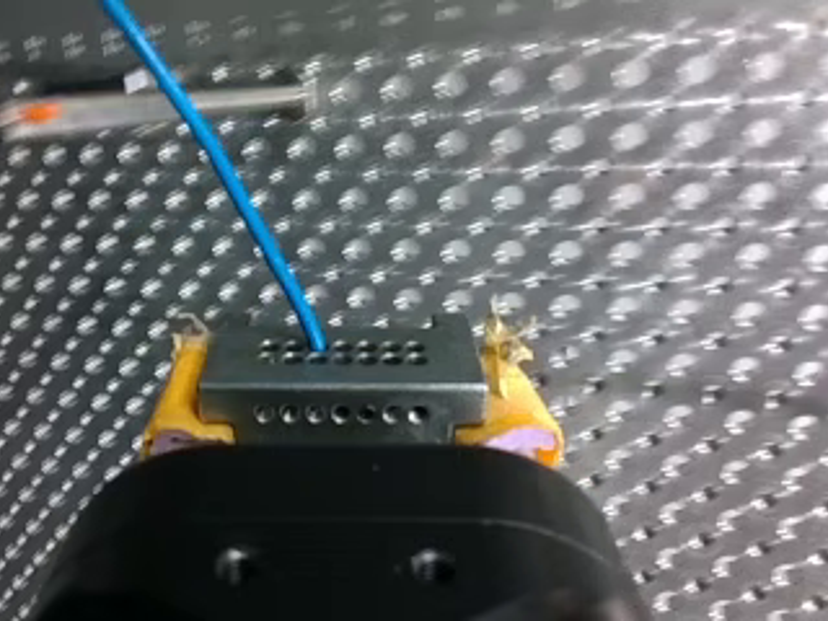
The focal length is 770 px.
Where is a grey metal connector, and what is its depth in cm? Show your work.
Pixel: (337, 368)
Opposite edges: (200, 379), (482, 379)
Apparent size = 482 − 200 = 282 px
Actual size ≈ 4.3 cm
Depth = focal length × actual size ÷ apparent size = 770 × 4.3 ÷ 282 = 11.7 cm
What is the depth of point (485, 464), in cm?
8.5
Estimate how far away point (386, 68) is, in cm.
28.3
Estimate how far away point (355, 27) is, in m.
0.28
